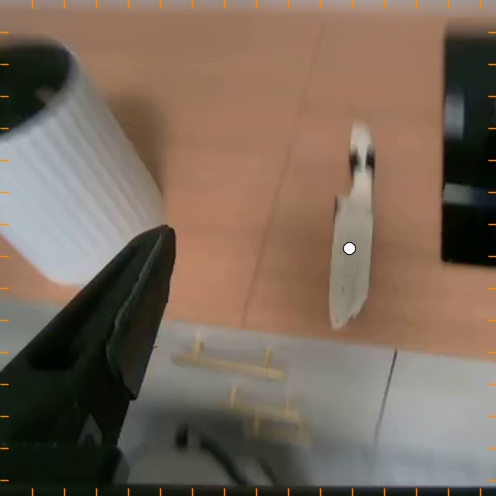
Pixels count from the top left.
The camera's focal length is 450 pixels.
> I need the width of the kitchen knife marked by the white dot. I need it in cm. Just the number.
4.0
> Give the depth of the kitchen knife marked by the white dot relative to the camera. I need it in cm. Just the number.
43.6
